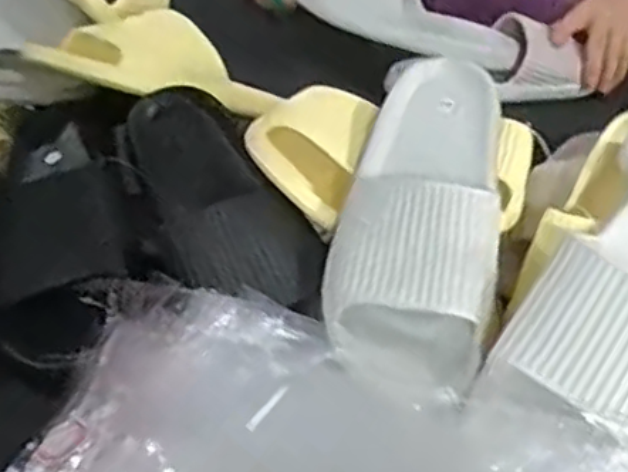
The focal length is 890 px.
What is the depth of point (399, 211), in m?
0.57
